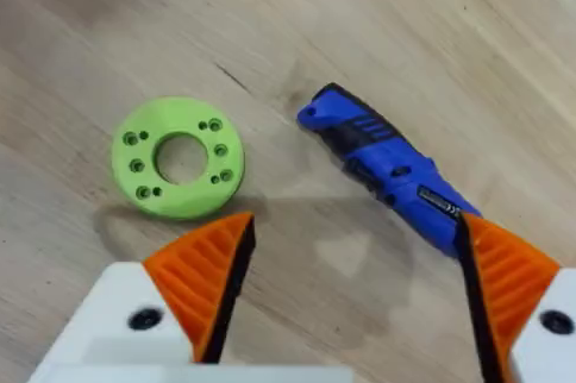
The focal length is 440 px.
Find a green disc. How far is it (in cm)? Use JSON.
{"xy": [169, 117], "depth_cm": 30.5}
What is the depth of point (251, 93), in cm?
33.9
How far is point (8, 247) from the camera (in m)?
0.289
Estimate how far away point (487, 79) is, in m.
0.402
